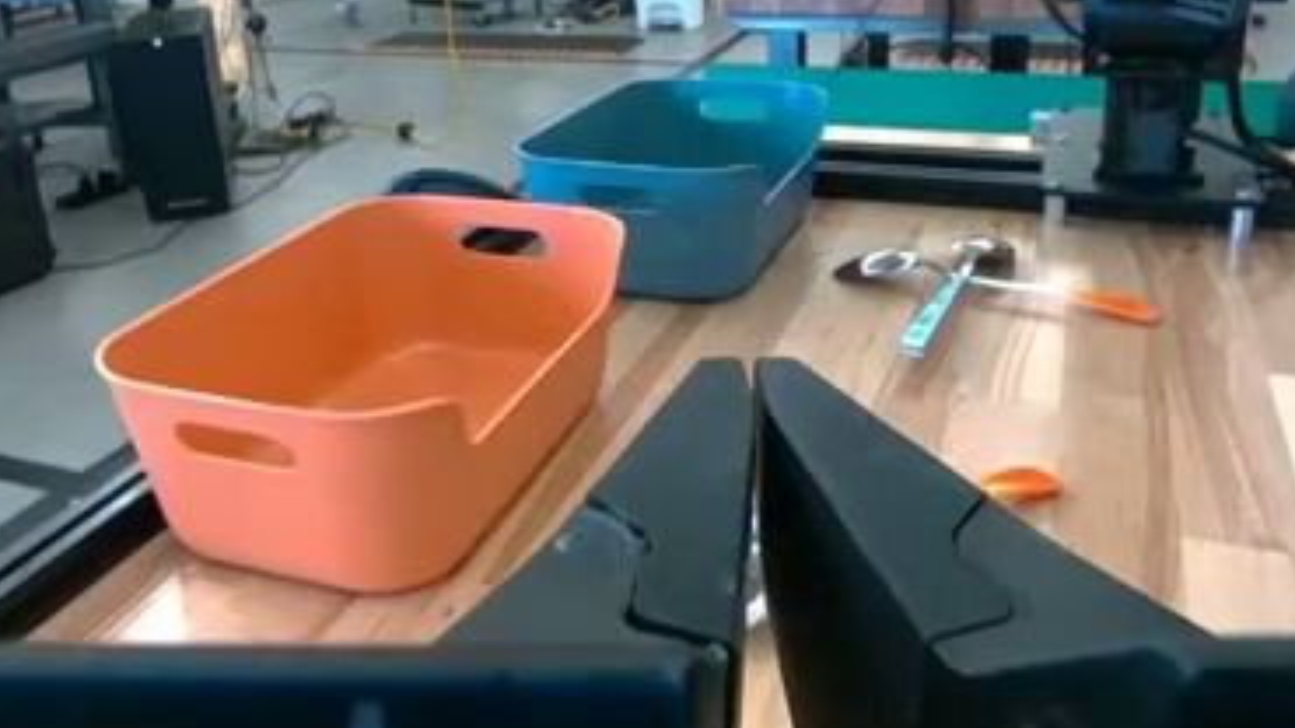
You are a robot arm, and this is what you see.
Operator: what depth is the orange handle near 1121,306 at
Reply in plain English.
Robot: Along the camera's viewing axis, the orange handle near 1121,306 is 58.0cm out.
Operator: check: width of the orange bin near 358,383 < 42cm?
Robot: Yes.
Operator: Give me the range from the camera to the orange bin near 358,383. Reply in plain English.
Robot: The z-distance from the camera to the orange bin near 358,383 is 53.0cm.
Operator: Depth reading at the spoon near 880,264? Reply in plain English.
Robot: The depth of the spoon near 880,264 is 63.9cm.
